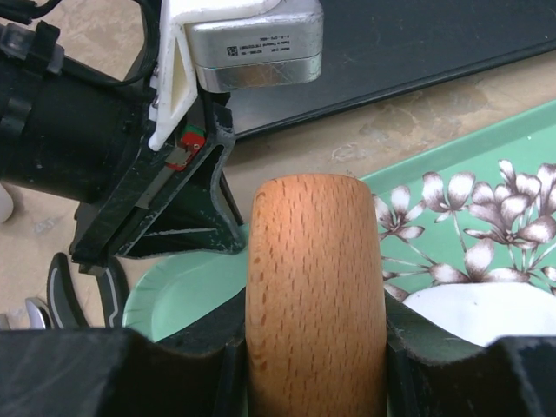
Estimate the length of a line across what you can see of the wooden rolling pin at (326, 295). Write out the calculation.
Real size ~ 3.3 cm
Edges: (247, 295), (383, 295)
Size in pixels = 383 - 247 = 136 px
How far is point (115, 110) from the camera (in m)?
0.148
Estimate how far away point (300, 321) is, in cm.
8.2
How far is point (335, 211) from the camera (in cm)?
9.4
